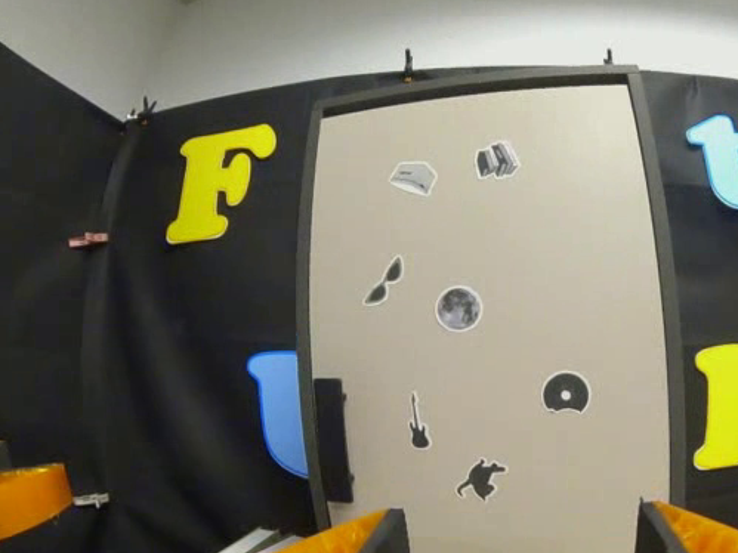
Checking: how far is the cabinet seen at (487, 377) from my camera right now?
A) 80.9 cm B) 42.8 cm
B) 42.8 cm

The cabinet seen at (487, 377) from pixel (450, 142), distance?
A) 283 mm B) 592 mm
A) 283 mm

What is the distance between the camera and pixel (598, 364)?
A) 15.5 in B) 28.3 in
A) 15.5 in

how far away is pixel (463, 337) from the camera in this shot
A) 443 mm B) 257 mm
A) 443 mm

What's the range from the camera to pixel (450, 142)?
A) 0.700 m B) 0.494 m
B) 0.494 m

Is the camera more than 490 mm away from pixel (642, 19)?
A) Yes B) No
A) Yes

